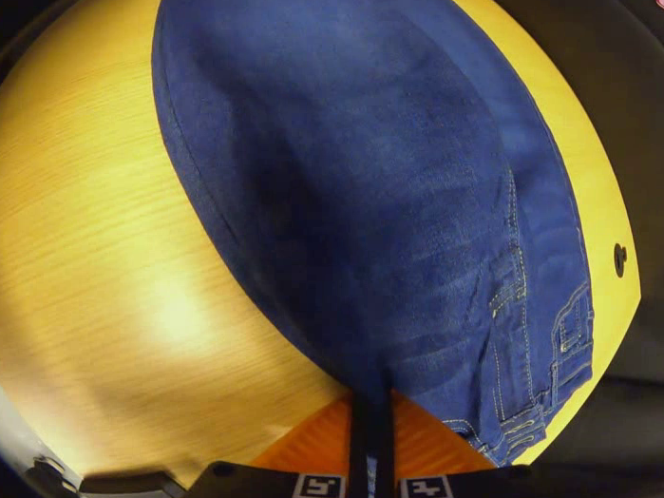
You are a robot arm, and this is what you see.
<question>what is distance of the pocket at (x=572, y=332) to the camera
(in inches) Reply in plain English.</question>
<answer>The camera is separated from the pocket at (x=572, y=332) by 7.9 inches.</answer>
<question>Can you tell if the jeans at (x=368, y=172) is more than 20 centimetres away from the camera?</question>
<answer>nope</answer>
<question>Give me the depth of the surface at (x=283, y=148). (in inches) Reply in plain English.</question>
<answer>The depth of the surface at (x=283, y=148) is 5.0 inches.</answer>
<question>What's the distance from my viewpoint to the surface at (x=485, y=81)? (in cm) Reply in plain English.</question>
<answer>The surface at (x=485, y=81) has a depth from the camera of 20.3 centimetres.</answer>
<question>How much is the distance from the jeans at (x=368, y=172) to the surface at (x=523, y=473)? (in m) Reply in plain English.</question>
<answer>A string stretched from the jeans at (x=368, y=172) to the surface at (x=523, y=473) would measure 0.147 metres.</answer>
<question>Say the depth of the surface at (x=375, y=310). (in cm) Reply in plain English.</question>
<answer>The camera sees the surface at (x=375, y=310) at a depth of 12.9 centimetres.</answer>
